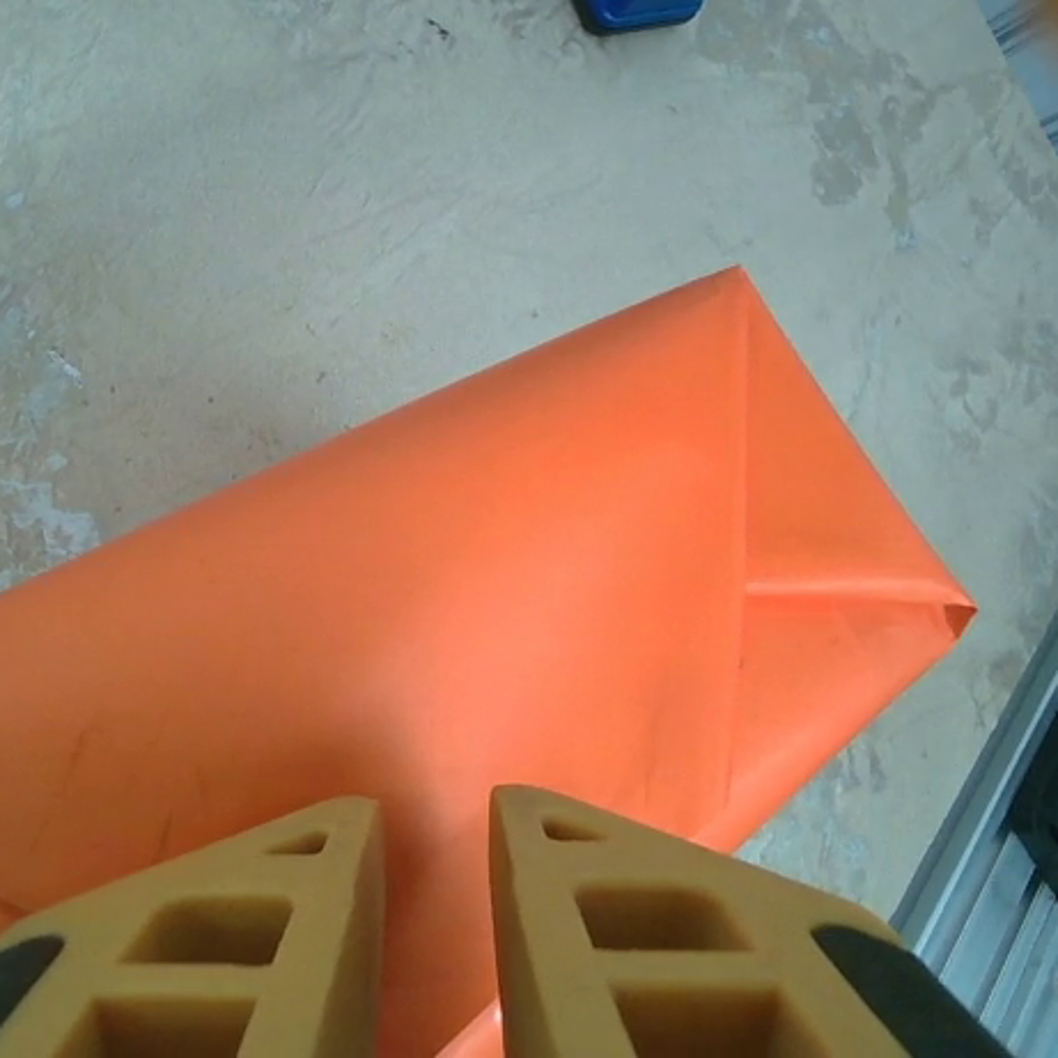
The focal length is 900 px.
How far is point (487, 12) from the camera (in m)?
0.327
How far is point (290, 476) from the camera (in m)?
0.107
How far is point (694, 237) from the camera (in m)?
0.359
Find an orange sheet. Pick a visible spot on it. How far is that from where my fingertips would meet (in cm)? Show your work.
Where the fingertips would meet: pixel (427, 827), depth ≈ 9.4 cm
Orange sheet: pixel (616, 574), depth ≈ 11.0 cm
Forward = object depth − fingertip depth = 11.0 − 9.4 = 1.6 cm
Right of the fingertips ≈ 2.3 cm
Down from the fingertips ≈ -2.5 cm
Straight-line distance = √(forward² + right² + down²) = √(1.6² + 2.3² + (-2.5)²) = 3.8 cm
